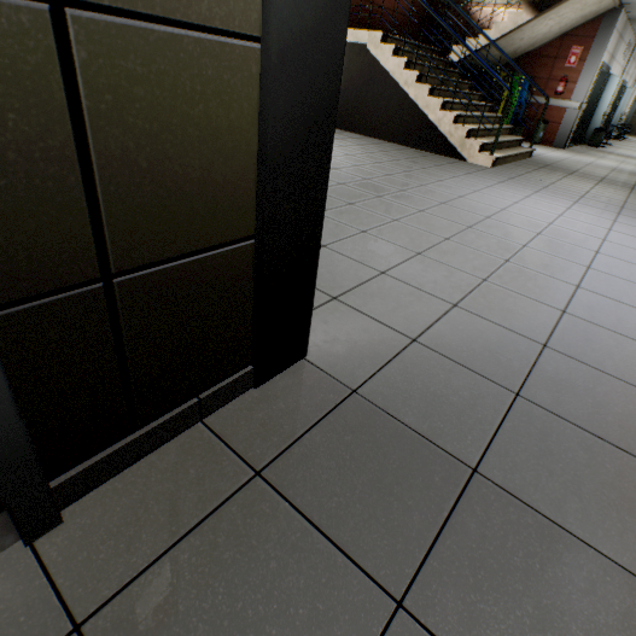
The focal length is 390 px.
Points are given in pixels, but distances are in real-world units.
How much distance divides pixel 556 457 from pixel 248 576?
1098 mm

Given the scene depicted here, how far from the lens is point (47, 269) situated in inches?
30.8

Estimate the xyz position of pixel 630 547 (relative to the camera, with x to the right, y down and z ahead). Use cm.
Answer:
(91, 67, 113)

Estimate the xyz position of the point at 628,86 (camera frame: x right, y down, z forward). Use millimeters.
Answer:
(13511, -10113, 15701)

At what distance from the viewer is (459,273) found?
2.58 m

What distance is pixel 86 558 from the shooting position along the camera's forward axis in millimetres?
980

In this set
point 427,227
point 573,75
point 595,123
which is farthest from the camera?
point 595,123

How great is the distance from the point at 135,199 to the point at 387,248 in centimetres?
218

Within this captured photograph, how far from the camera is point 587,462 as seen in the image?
136 centimetres

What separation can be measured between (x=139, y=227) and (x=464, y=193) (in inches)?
174

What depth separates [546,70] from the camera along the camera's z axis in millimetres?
9837

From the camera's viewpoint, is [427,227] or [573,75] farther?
[573,75]

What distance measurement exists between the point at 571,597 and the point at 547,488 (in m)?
0.32

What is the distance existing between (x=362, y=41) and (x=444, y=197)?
4.65 m

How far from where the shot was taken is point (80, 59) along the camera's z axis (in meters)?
0.66

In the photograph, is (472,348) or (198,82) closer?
(198,82)

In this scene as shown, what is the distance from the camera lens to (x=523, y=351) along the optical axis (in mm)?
1890

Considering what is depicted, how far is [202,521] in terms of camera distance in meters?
1.07

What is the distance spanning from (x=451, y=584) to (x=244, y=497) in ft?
1.93

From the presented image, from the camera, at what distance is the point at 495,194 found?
4.66 m

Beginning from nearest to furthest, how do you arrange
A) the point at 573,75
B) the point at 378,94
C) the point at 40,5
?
1. the point at 40,5
2. the point at 378,94
3. the point at 573,75

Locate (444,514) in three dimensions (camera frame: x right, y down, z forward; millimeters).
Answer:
(375, 574, 1154)

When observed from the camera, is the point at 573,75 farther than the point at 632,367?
Yes
